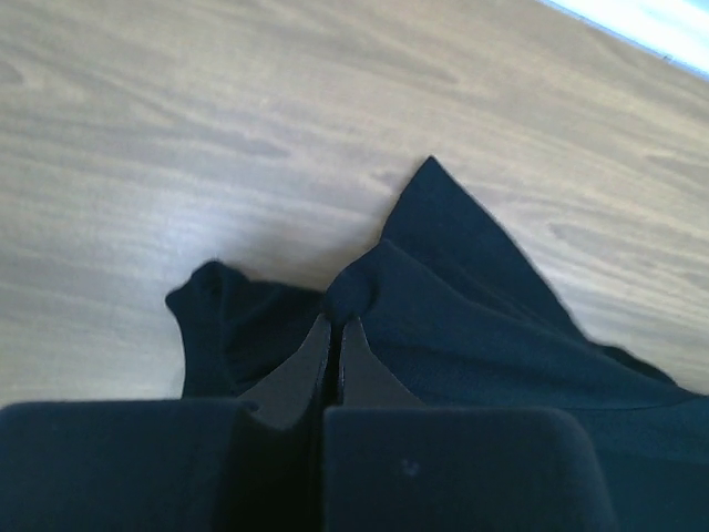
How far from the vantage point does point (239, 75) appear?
236mm

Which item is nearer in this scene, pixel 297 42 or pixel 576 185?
pixel 297 42

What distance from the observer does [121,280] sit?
0.22 m

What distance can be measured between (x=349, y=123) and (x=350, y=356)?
181 millimetres

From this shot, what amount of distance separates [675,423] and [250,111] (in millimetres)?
345

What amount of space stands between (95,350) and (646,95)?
1.248 ft

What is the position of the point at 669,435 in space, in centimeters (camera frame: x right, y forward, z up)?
(21.8, 30.0, -11.4)

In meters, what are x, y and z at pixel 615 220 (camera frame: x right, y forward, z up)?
(0.176, 0.293, 0.036)

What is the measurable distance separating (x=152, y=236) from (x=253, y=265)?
5.4 centimetres

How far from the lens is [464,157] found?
0.876 ft

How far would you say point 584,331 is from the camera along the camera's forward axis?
28.9cm

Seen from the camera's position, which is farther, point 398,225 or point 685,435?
point 685,435

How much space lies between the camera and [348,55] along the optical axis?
0.819 feet

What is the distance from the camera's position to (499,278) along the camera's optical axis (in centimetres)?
26.8

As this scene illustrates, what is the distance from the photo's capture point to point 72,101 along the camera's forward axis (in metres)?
0.22

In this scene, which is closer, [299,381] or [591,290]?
[299,381]

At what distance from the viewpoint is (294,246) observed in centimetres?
24.5
